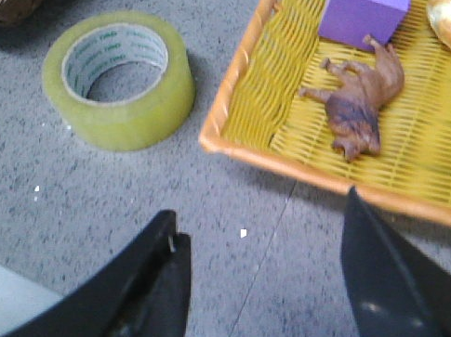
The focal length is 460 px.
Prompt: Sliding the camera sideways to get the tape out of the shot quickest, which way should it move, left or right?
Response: Right.

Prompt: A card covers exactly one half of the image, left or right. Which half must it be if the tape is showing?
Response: Right.

